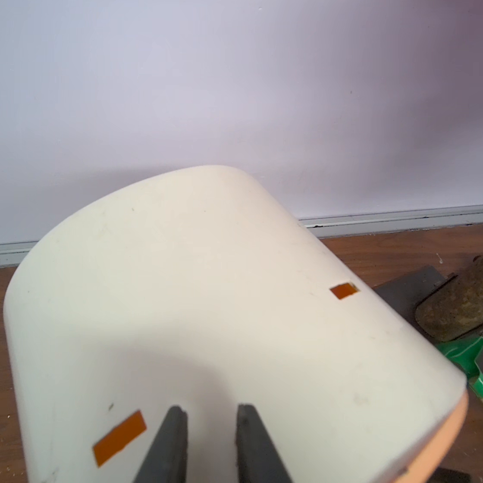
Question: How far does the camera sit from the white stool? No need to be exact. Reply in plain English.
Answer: The camera depth at the white stool is 137 mm.

